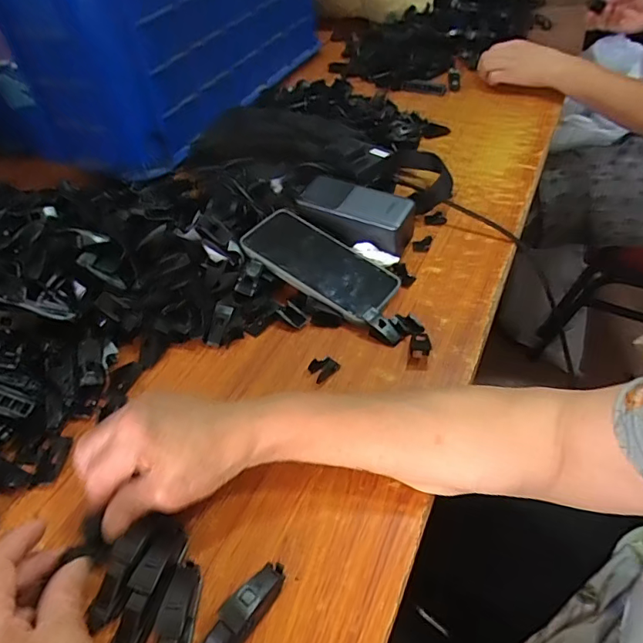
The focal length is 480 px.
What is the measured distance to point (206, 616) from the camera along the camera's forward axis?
30.6cm

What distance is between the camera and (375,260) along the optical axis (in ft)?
1.726

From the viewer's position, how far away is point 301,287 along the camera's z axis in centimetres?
48.9

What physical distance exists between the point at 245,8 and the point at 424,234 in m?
0.477

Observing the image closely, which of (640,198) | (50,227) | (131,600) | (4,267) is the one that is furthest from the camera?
(640,198)

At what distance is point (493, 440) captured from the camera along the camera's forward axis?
1.073ft

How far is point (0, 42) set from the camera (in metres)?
0.613

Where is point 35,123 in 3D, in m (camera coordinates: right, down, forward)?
(-0.408, -0.282, 0.689)

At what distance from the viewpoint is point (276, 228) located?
53.6 cm

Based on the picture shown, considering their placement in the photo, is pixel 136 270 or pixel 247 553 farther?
pixel 136 270

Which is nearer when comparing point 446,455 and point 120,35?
point 446,455

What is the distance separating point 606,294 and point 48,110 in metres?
1.061

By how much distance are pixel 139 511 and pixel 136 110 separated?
1.702 ft

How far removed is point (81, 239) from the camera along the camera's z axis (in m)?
0.454

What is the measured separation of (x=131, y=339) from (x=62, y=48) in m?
0.372

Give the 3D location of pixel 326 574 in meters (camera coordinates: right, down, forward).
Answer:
(0.003, 0.168, 0.321)

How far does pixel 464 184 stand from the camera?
0.658m

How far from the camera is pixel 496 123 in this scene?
2.572ft

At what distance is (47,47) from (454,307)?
56.3 cm

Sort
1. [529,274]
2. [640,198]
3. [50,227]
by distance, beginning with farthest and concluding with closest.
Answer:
[529,274], [640,198], [50,227]

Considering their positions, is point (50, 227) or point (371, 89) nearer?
point (50, 227)

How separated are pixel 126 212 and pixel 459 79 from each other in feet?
2.222

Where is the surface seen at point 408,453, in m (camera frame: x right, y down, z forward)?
(0.059, 0.091, 0.332)
